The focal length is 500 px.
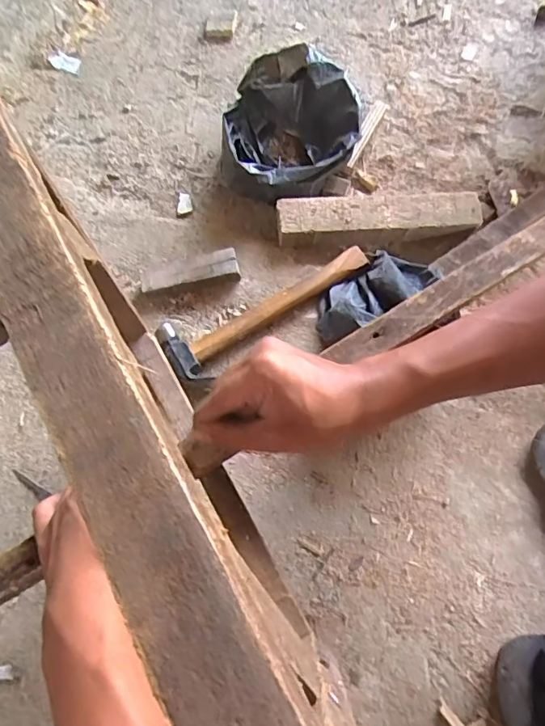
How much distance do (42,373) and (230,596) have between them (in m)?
0.090

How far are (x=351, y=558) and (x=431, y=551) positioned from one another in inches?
2.99

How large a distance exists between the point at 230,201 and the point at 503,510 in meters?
0.475

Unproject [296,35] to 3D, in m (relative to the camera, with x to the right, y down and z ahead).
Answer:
(0.035, -0.484, 0.745)

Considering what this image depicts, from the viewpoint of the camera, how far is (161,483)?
14.6 cm

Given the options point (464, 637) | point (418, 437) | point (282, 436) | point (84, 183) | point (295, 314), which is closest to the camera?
point (282, 436)

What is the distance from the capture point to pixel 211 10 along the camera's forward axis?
778 millimetres

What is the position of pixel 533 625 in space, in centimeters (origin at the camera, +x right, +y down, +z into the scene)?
(23.4, 23.6, 45.3)

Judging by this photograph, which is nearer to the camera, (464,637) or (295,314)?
(464,637)

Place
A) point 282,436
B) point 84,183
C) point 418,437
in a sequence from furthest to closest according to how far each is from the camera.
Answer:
point 84,183 > point 418,437 > point 282,436

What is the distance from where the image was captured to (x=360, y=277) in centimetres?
56.8

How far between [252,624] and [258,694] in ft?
0.051

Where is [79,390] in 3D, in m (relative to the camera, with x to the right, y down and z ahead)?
(-0.061, 0.009, 0.159)

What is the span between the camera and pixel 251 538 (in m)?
0.382

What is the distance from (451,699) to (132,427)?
17.20 inches

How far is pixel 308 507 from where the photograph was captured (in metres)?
0.500

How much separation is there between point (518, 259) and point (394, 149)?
311mm

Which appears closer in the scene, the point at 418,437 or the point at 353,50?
the point at 418,437

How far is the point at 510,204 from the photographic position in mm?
635

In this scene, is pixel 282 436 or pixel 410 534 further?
pixel 410 534

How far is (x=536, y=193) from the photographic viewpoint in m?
0.622

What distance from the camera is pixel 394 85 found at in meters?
0.698

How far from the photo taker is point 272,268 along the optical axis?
1.952 ft
